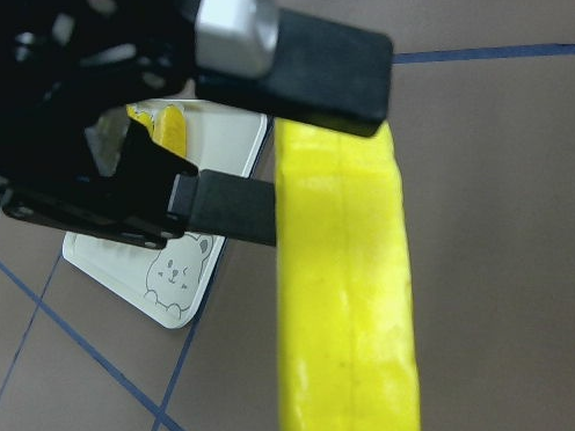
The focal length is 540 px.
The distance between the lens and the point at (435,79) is 44.6 cm.
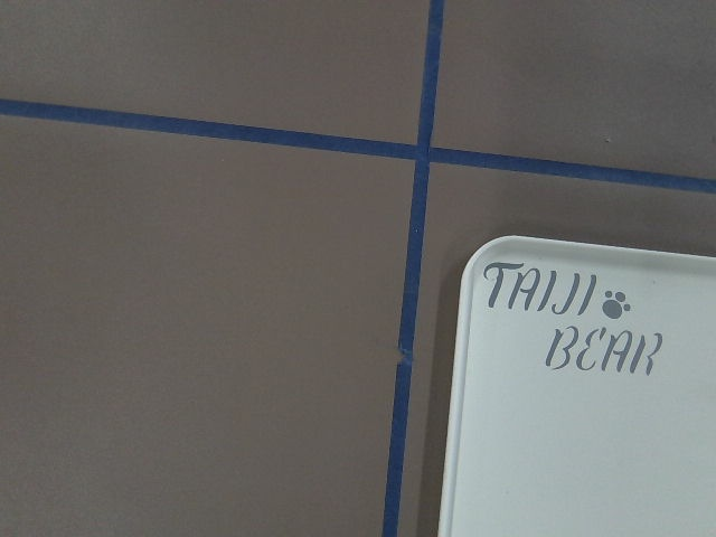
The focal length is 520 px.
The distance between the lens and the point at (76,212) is 33.2 cm.
